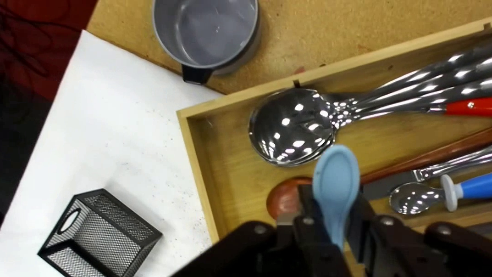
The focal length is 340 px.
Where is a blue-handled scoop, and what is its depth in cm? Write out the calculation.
Pixel: (335, 177)
Edges: (312, 189), (354, 200)
Span in pixels = sqrt((354 - 312)^2 + (200 - 189)^2) = 43 px
Real span: about 2.0 cm
Distance = focal length * real span / span in pixels = 340 * 2.0 / 43 = 15.8 cm
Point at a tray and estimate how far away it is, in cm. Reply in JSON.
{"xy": [235, 178], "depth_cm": 32.1}
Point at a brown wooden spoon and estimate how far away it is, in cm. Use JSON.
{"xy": [280, 202], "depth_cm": 30.5}
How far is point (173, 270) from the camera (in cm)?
46.2
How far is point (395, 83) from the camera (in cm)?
28.2
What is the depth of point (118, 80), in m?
0.452
